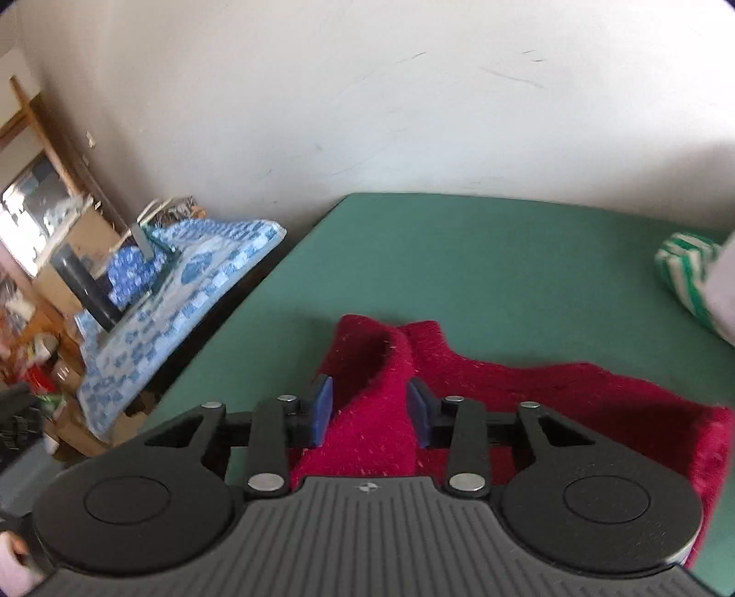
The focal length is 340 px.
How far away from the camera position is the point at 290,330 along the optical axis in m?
0.308

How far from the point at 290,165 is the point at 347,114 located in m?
0.163

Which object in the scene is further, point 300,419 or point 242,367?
point 242,367

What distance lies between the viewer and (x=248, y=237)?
51.0cm

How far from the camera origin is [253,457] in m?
0.064

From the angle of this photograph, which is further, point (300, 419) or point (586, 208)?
point (586, 208)

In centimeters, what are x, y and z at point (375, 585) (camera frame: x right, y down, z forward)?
(0.0, 3.8, 3.4)

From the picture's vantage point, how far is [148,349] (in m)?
0.418

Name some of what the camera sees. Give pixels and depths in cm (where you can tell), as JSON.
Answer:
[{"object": "blue-and-white patterned cloth", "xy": [183, 285], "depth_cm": 50.5}, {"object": "plain white wall", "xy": [368, 92], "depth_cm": 32.8}, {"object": "green-and-white striped fabric", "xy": [685, 271]}]

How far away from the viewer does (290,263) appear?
0.387m

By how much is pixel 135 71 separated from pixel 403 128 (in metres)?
0.650

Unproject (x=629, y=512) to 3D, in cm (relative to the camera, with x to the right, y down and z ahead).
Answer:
(4.6, 3.7, 3.9)

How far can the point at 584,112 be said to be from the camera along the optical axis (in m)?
0.216

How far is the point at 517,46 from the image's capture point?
20.6 cm

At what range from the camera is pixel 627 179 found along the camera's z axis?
0.232m

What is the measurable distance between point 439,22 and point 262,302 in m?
0.335

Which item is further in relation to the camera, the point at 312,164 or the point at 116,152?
the point at 116,152

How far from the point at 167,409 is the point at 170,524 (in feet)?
1.055
